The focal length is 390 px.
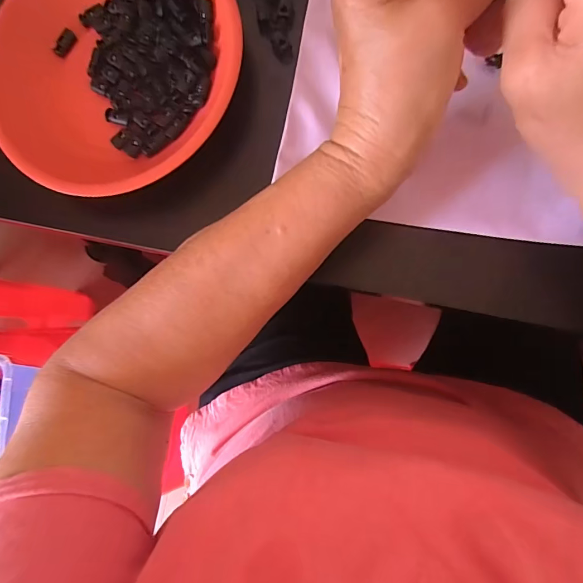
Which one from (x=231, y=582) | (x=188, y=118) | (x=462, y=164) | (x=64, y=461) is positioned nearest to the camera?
(x=231, y=582)

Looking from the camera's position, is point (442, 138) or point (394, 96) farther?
point (442, 138)

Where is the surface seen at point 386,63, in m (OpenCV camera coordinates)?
(0.042, -0.101, 0.190)

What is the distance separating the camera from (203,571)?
0.503ft

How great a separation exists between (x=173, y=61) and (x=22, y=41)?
0.126m

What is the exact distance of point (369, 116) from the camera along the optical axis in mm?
203

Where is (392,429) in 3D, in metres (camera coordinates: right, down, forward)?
(0.071, 0.099, 0.271)

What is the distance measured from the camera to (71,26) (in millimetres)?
325

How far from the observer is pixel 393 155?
0.677 feet

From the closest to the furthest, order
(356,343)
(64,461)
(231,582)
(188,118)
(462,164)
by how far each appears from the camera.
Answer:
(231,582), (64,461), (462,164), (188,118), (356,343)

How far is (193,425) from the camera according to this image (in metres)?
0.429

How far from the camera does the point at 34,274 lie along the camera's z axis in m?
1.219

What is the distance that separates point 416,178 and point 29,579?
0.298m

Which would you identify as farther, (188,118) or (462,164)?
(188,118)

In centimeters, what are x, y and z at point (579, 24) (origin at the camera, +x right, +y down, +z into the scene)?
(10.8, -9.9, 16.2)

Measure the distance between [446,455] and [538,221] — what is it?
0.519 ft

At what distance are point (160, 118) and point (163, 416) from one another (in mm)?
217

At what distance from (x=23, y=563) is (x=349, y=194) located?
221 millimetres

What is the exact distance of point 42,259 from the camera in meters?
1.217

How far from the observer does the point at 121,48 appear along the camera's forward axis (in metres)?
0.314

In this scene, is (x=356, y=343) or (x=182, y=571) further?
(x=356, y=343)

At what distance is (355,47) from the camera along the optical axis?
19.6 centimetres

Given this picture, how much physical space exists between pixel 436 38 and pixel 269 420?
0.277 metres
